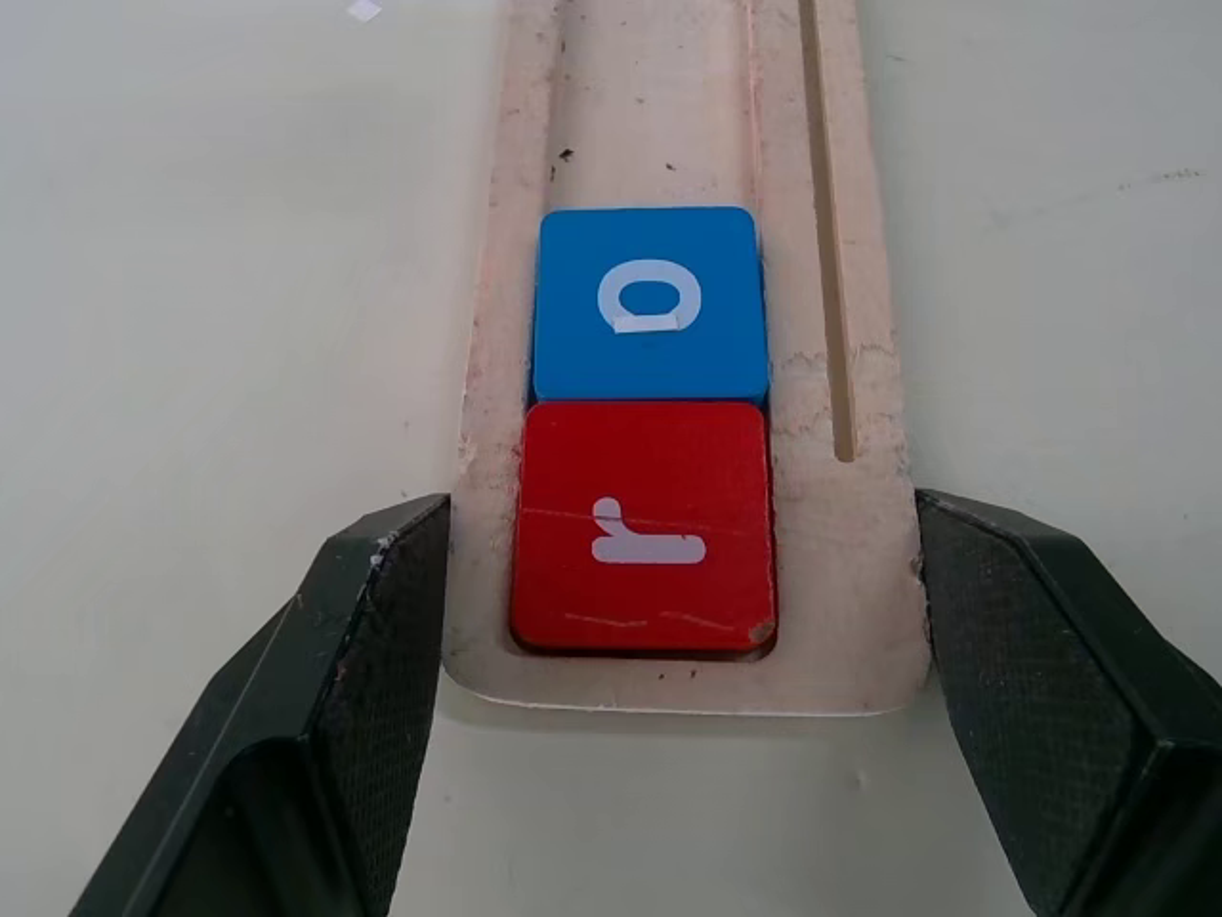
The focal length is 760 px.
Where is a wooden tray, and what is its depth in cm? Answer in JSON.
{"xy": [638, 104], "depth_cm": 12.8}
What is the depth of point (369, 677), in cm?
6.9
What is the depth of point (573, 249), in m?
0.11
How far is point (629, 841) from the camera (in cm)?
9.2
